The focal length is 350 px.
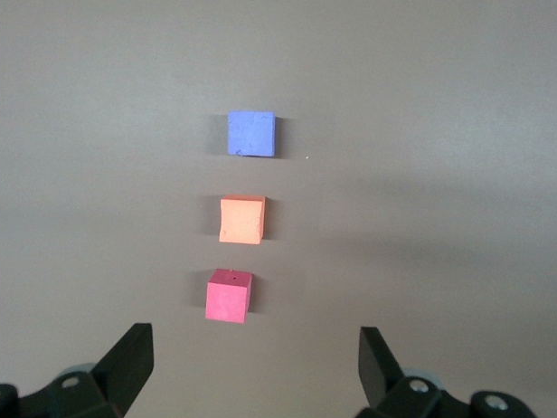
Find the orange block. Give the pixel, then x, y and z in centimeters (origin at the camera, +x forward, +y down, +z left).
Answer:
(242, 219), at (49.7, 1.5, 5.0)

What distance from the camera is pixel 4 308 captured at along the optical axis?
60.6 centimetres

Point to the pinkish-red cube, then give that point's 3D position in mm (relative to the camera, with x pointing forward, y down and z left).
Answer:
[228, 297], at (520, 131, 75)

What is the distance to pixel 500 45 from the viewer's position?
49.5 centimetres

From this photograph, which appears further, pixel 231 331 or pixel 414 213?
pixel 231 331

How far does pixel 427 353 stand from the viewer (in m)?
0.583

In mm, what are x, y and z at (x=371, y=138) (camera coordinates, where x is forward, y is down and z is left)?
(526, -105, -139)

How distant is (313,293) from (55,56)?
54.1 cm

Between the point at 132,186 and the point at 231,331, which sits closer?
the point at 132,186

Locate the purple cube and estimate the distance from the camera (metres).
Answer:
[251, 133], 0.476 metres

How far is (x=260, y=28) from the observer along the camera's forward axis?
0.506m

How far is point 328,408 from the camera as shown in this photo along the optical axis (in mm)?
610

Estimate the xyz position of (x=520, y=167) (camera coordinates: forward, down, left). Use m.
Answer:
(0.523, -0.062, -0.364)

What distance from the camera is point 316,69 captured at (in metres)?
0.512

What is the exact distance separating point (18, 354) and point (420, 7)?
869 mm

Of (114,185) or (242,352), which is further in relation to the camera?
(242,352)

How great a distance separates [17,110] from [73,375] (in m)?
0.586

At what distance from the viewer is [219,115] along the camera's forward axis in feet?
1.741

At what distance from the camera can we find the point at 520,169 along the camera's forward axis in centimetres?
52.3

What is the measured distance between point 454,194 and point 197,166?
0.398 m
